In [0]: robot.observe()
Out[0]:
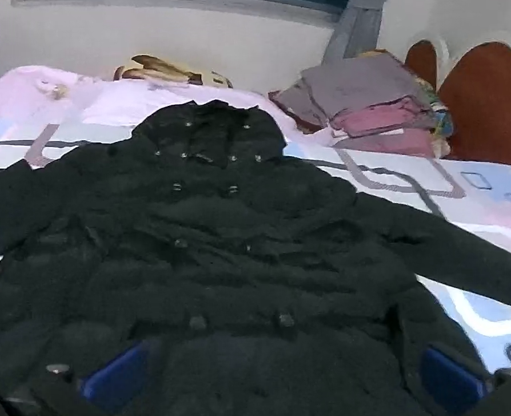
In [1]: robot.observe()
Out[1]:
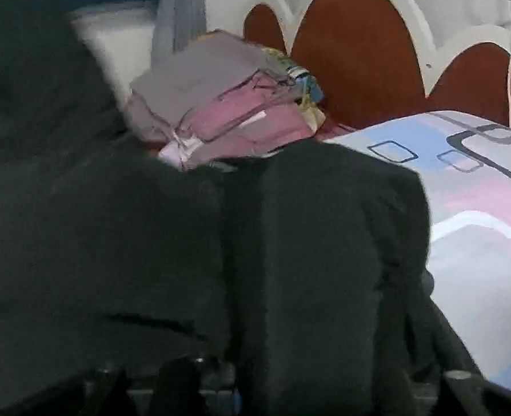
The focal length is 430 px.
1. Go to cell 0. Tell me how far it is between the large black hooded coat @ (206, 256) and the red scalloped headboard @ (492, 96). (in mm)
1453 millimetres
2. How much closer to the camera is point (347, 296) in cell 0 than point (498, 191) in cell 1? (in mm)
81 millimetres
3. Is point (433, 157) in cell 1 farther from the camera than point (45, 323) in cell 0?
yes
